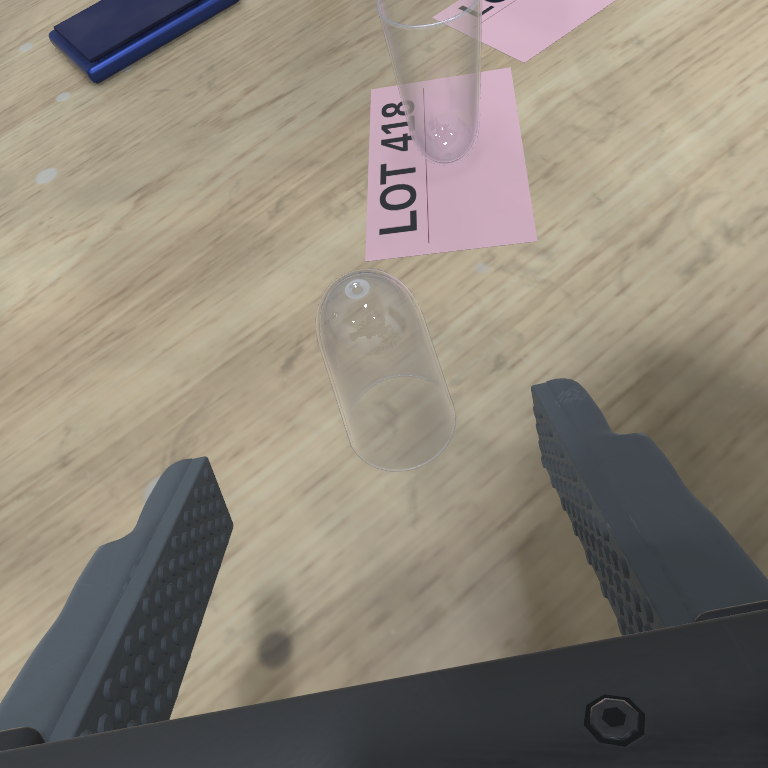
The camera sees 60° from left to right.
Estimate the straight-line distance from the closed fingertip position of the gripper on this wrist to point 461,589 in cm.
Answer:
8.4

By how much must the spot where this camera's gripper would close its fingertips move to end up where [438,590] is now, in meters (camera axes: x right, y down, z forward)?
(0.020, 0.050, 0.064)

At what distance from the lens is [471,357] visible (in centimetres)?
26.1

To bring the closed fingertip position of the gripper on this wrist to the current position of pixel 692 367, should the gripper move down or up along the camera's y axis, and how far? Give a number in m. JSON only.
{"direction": "up", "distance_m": 0.023}

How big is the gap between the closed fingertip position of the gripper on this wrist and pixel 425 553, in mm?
83

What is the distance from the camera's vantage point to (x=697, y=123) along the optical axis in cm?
30.7

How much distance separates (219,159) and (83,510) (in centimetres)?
20.0

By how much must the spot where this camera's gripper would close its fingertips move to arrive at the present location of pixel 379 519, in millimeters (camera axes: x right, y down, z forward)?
(0, 31, 81)

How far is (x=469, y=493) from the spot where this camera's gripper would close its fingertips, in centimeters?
8.8

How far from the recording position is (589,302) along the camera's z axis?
265 mm

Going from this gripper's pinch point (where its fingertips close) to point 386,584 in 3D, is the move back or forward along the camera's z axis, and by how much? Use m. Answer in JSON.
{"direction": "forward", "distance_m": 0.068}

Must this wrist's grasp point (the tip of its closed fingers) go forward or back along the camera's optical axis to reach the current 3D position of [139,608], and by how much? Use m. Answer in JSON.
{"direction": "back", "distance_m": 0.046}

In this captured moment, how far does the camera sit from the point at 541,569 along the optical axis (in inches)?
8.40

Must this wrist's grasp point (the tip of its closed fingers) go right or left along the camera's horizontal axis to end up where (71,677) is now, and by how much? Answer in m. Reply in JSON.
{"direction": "left", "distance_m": 0.041}

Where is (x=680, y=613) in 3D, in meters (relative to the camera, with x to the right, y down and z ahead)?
(0.035, 0.027, 0.079)

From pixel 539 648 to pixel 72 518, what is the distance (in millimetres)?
178

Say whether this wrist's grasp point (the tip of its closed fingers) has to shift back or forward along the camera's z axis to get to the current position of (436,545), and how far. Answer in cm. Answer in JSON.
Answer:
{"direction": "forward", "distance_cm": 7.2}

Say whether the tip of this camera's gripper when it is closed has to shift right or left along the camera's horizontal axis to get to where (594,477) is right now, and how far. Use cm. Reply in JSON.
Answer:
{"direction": "right", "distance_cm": 3.6}

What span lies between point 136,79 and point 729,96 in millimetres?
339

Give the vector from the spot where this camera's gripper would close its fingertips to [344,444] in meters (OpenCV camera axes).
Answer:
(-0.013, 0.006, 0.099)
